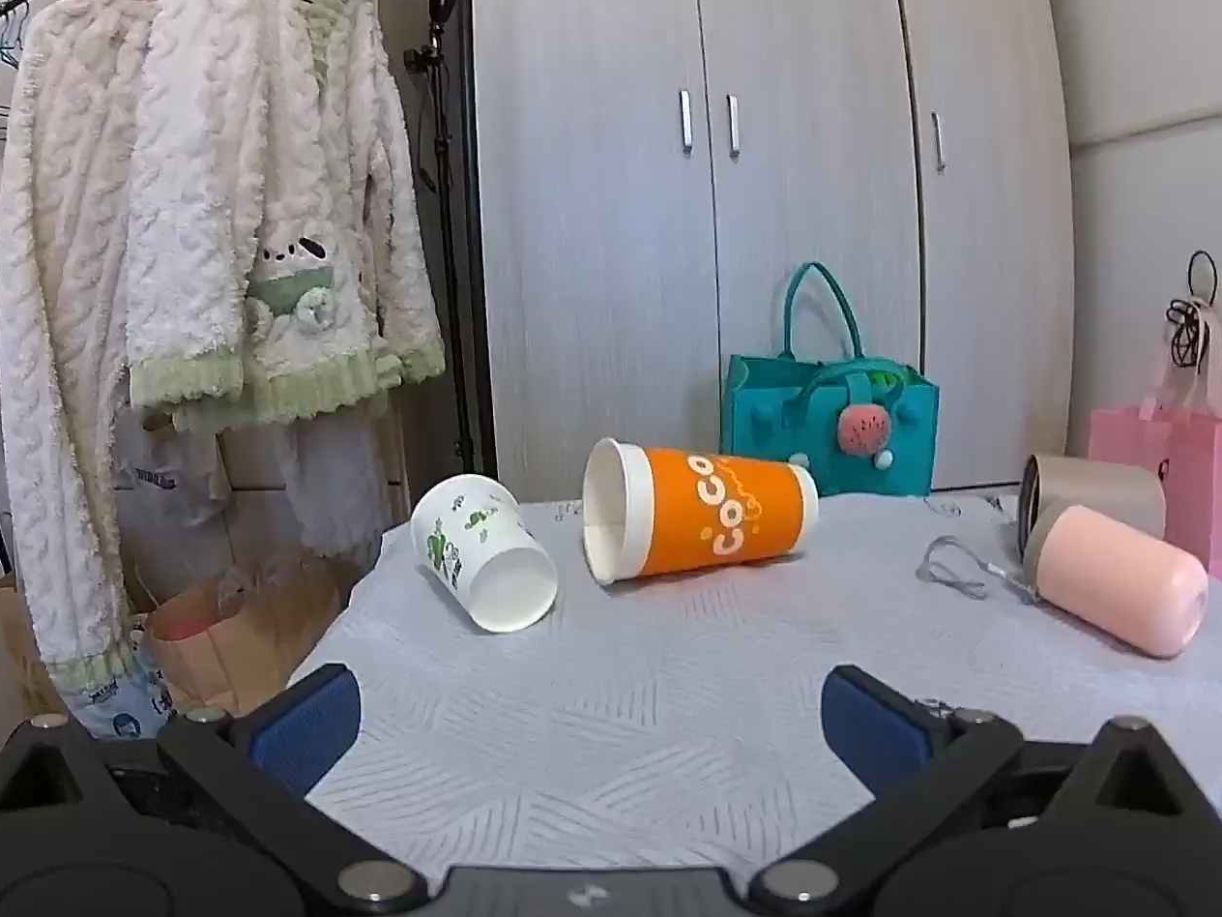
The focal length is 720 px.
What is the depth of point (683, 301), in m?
1.049
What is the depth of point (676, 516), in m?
0.409
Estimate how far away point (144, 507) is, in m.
1.203
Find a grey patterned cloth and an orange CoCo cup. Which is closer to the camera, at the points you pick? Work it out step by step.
Grey patterned cloth: at (671, 697), depth ~ 32.1 cm
Orange CoCo cup: at (699, 511), depth ~ 41.5 cm
Depths: 32.1 < 41.5
Closer to the camera: grey patterned cloth
